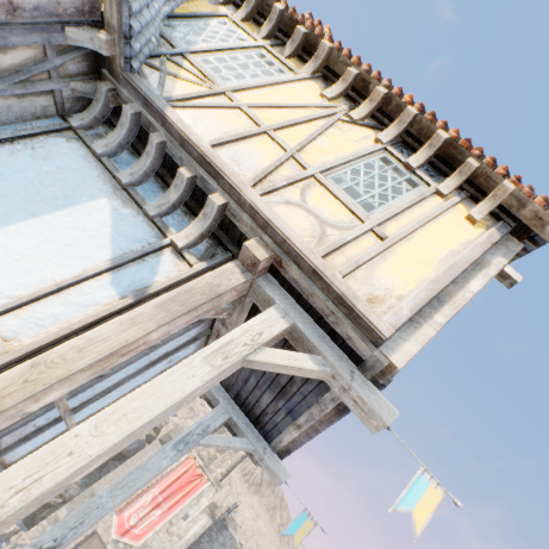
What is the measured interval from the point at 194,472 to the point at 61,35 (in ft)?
118

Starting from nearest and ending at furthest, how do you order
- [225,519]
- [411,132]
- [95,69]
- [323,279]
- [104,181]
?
[323,279] < [104,181] < [95,69] < [411,132] < [225,519]

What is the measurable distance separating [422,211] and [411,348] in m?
1.92

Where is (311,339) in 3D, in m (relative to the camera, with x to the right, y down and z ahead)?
(0.34, 0.62, 3.48)

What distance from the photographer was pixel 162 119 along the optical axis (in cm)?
420

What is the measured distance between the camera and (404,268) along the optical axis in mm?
3867

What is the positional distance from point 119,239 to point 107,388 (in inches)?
68.4

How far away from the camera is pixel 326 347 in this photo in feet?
11.4

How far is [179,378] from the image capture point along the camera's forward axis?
2846 mm

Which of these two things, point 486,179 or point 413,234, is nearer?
point 413,234

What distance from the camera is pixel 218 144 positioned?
414 centimetres

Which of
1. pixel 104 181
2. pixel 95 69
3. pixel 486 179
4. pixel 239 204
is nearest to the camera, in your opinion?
pixel 239 204

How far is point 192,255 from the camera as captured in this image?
3857 mm

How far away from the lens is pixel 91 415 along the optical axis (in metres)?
4.39

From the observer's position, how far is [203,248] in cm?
401

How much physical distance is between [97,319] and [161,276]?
0.74 metres

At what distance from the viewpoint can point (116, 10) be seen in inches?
158

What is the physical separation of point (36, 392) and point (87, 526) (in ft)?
9.25

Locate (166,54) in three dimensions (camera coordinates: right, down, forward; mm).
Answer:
(-1339, -2660, 4937)

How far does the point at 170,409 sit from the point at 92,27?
159 inches

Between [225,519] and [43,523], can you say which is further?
[225,519]

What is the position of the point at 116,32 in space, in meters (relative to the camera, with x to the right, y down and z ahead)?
(-1.64, -2.46, 4.15)

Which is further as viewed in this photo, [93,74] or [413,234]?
[93,74]
